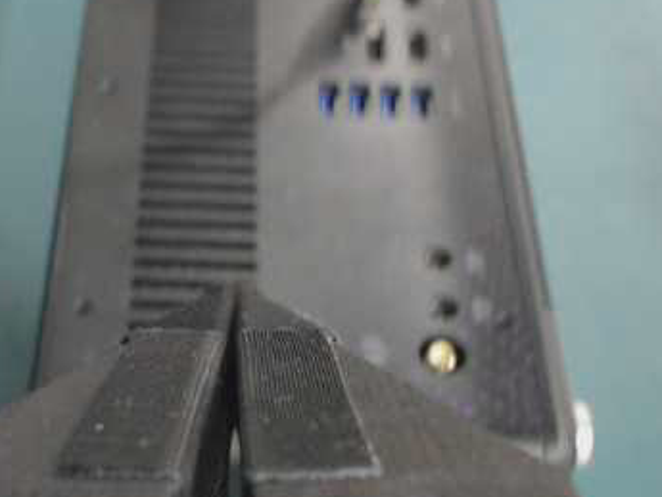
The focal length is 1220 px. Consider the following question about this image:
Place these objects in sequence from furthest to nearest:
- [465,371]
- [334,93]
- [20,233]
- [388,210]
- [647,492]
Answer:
[20,233]
[647,492]
[334,93]
[388,210]
[465,371]

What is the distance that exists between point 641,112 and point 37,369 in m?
0.464

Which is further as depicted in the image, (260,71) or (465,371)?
(260,71)

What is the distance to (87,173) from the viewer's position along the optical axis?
0.307 metres

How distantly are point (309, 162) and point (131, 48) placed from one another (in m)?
0.064

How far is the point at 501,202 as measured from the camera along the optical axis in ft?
1.036

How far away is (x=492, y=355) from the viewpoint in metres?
0.284

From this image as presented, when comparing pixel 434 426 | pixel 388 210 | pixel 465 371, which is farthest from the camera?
pixel 388 210

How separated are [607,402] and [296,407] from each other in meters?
0.443

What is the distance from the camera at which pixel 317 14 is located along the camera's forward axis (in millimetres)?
359

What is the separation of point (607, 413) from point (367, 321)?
266 millimetres

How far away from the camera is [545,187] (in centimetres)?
61.2

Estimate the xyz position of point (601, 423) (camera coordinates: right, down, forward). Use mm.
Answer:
(114, 74, 520)

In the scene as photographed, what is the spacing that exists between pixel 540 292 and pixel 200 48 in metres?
0.119

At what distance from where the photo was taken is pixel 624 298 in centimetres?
56.8

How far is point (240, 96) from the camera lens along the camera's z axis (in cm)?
33.2

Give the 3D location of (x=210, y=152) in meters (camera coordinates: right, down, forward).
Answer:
(-0.031, -0.025, 0.317)

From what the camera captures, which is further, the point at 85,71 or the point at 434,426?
the point at 85,71

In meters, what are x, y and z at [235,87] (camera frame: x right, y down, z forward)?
(-0.026, -0.044, 0.334)

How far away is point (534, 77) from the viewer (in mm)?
668

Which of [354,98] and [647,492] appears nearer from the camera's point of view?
[354,98]

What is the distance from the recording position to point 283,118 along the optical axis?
32.8 cm

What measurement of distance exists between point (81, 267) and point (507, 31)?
0.452 metres
